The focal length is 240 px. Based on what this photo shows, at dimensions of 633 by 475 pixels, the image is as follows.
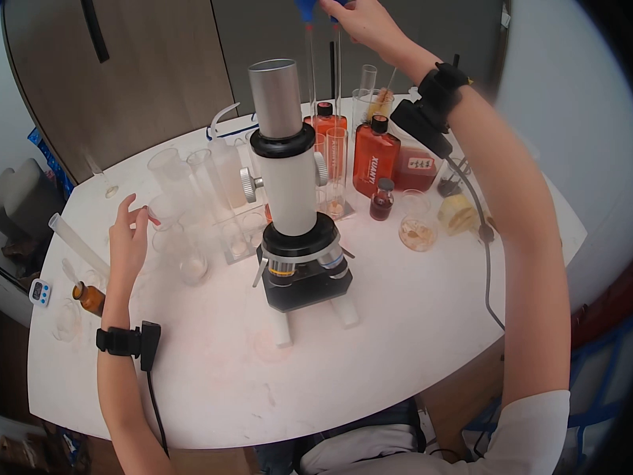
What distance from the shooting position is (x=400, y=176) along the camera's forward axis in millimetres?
437

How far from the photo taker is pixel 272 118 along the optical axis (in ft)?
0.38

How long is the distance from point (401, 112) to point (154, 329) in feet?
1.30

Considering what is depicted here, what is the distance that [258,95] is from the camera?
0.353ft

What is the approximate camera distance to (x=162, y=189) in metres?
0.33

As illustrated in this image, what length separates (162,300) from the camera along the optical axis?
319mm

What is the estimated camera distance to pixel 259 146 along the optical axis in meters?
0.13

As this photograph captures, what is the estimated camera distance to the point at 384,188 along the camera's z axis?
1.187 feet

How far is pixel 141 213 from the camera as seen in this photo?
269 millimetres

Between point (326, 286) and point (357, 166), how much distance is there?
25.2cm

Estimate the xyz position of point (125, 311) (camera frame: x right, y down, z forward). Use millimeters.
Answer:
(-243, 96, 231)

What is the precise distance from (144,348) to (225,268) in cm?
17.5

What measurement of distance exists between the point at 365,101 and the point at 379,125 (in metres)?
0.17

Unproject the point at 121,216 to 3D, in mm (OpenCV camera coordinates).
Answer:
(-253, -28, 242)

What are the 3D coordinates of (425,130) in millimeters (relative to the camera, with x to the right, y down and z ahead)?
(111, -105, 208)

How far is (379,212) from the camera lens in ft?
1.31
